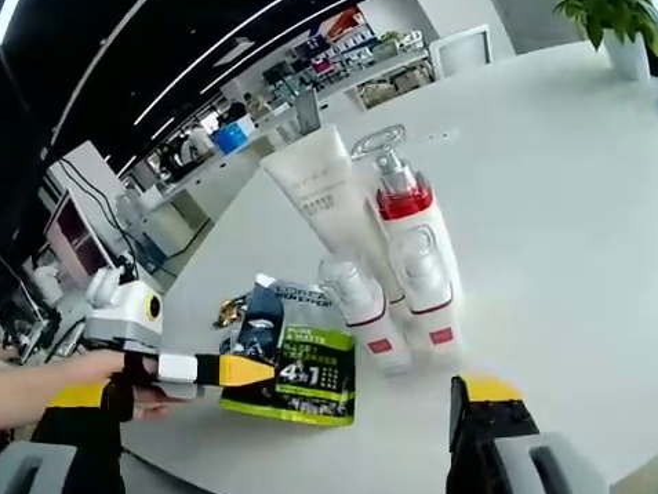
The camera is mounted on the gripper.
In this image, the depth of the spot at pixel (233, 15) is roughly 121.0 inches.
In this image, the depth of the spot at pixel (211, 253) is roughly 27.3 inches.
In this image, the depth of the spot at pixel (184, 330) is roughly 18.1 inches.
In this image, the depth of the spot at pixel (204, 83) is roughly 173.9 inches.
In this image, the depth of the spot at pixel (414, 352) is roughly 9.1 inches.
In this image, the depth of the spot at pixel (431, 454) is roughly 6.1 inches.
